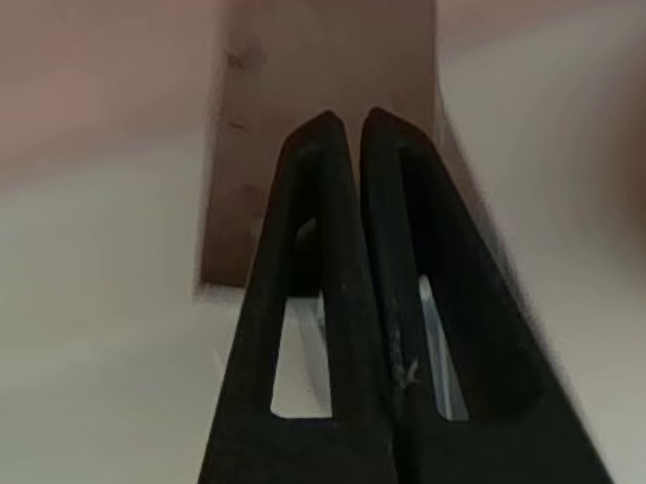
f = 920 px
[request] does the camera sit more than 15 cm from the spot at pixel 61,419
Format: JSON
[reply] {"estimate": true}
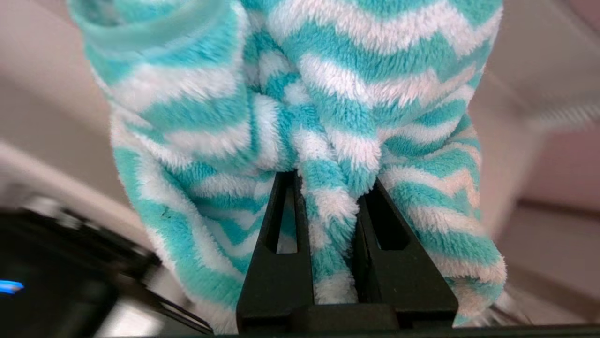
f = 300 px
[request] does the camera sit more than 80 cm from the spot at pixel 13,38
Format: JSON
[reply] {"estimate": false}
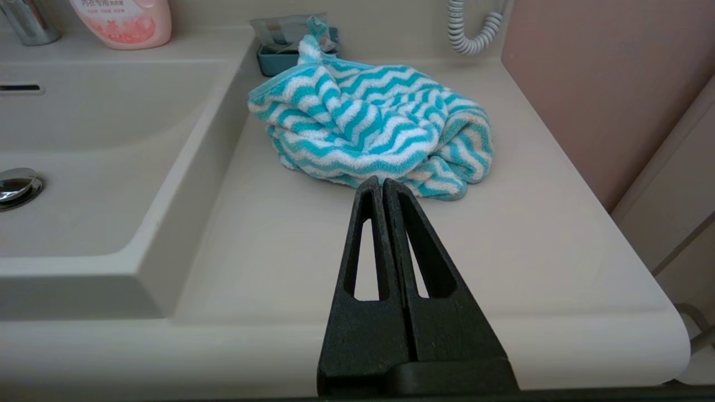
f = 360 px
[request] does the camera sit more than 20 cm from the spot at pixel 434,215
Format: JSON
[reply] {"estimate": true}
